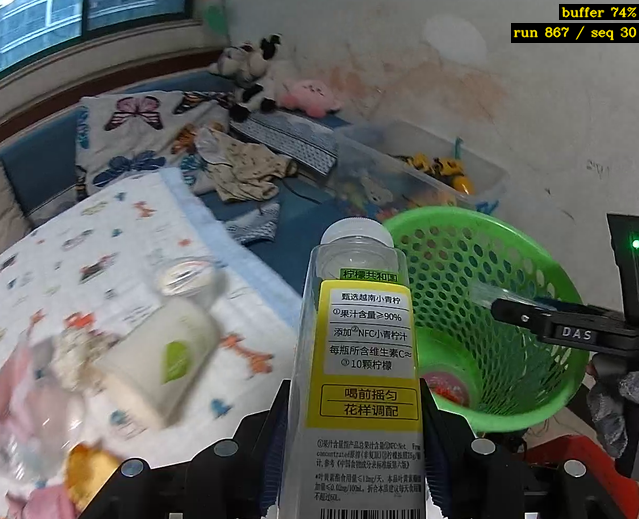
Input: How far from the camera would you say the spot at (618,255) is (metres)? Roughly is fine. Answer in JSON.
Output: {"answer_m": 0.15}
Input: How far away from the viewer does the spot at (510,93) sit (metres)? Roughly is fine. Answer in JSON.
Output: {"answer_m": 0.68}
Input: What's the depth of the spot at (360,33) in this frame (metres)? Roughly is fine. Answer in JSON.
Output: {"answer_m": 0.92}
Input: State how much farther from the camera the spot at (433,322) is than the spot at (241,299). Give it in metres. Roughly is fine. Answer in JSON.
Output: {"answer_m": 0.20}
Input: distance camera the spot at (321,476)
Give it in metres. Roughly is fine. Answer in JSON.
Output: {"answer_m": 0.07}
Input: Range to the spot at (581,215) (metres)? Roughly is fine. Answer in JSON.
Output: {"answer_m": 0.66}
